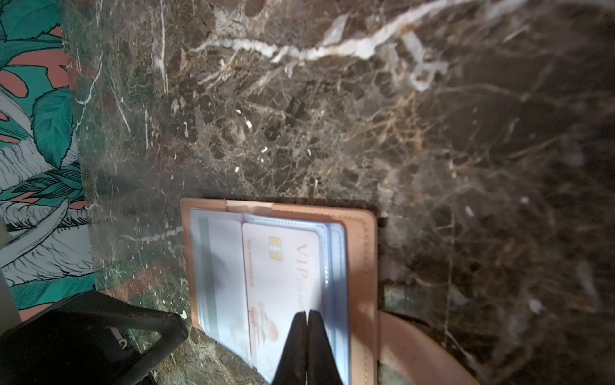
What's the range from the camera to the point at (x=99, y=340)? Answer: 13.4 cm
Now determine: the point at (x=246, y=329) or the point at (x=136, y=263), which is farther from the camera? Answer: the point at (x=136, y=263)
The point at (x=246, y=329) and the point at (x=99, y=340): distance? Answer: 9.1 cm
What's the distance from my viewpoint to the point at (x=303, y=159)? Answer: 11.0 cm
How much farther from the camera is the point at (x=368, y=126) than the point at (x=542, y=170)? Answer: 2.8 cm
